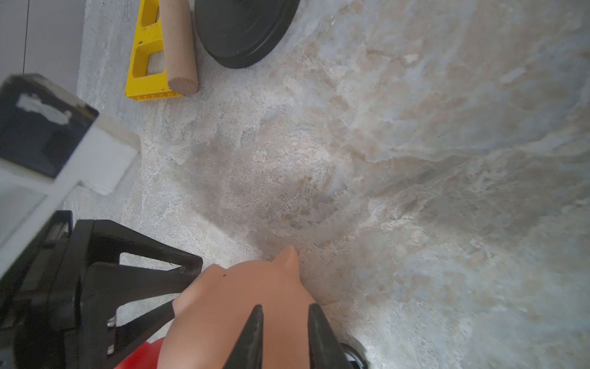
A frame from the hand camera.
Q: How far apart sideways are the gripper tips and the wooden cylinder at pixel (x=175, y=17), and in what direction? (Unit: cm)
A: Left 11.8cm.
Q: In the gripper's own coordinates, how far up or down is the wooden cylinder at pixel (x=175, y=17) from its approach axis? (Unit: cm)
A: Up 14.7cm.
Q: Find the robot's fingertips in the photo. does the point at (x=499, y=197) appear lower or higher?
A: Higher.
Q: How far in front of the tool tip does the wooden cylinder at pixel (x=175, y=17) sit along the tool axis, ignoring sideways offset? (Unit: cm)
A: Approximately 20.8cm.
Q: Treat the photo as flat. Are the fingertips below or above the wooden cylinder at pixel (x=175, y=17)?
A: Below.
